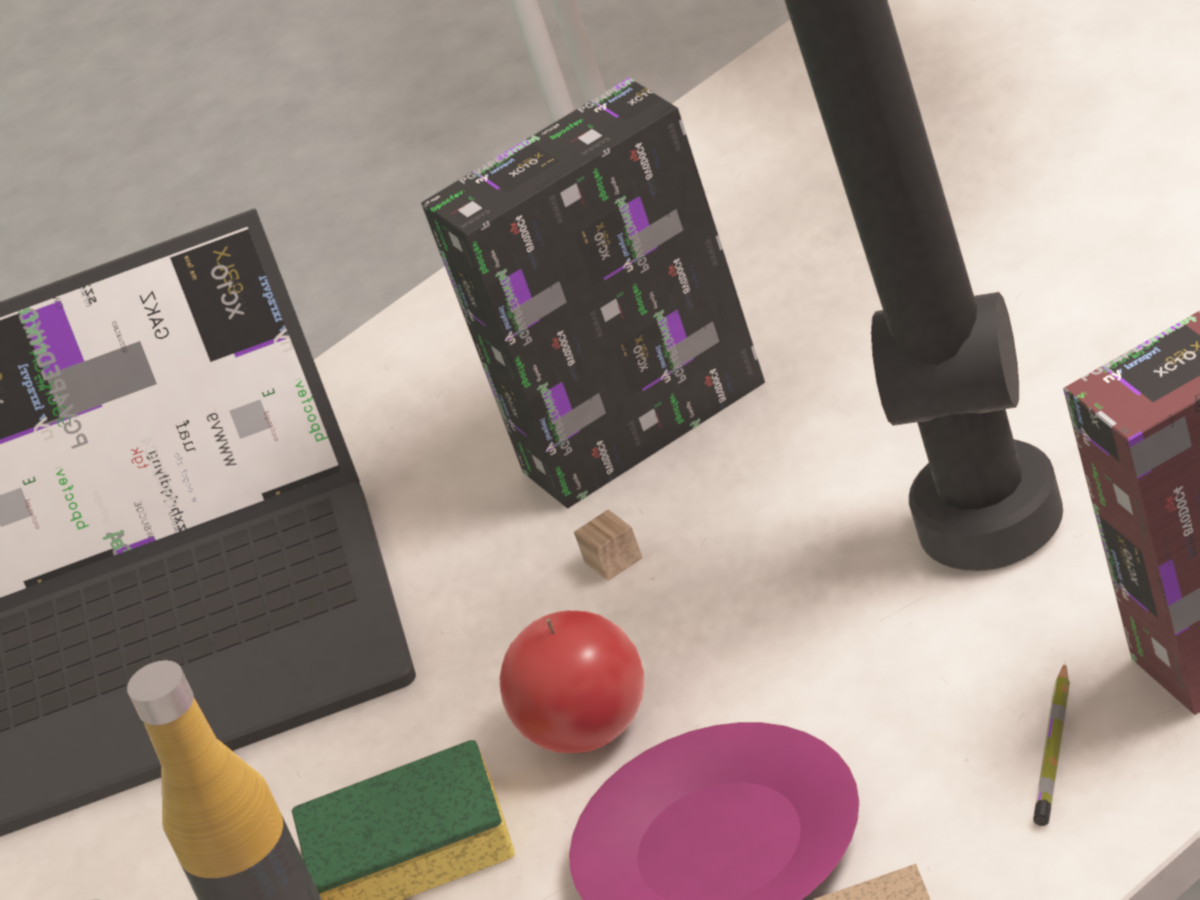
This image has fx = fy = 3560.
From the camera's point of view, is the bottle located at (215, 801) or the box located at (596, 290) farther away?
The box is further away.
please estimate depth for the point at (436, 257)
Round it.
That's 4.2 m.
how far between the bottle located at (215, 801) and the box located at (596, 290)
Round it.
Best guess: 0.5 m.
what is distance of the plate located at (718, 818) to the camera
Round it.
Looks like 2.0 m.
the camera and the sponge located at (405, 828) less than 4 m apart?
Yes
